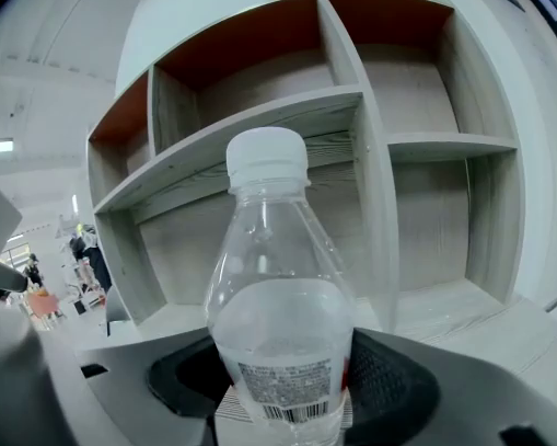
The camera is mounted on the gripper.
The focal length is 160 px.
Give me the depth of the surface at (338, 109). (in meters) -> about 0.187 m
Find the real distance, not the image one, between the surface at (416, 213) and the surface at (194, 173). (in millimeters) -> about 454 mm
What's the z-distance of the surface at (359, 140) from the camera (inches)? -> about 8.2 in
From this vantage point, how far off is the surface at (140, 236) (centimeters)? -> about 43.6 cm
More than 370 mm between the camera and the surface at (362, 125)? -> no
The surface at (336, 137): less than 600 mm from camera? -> yes
